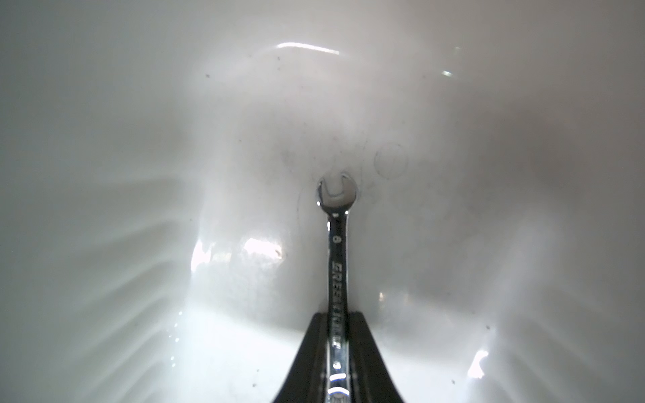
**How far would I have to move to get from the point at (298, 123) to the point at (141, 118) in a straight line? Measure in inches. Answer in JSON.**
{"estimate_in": 2}

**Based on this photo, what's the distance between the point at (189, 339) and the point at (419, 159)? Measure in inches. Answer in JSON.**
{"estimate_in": 5}

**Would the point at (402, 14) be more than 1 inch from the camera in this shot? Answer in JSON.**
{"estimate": true}

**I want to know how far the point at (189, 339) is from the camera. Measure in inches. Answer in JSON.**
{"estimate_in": 4}

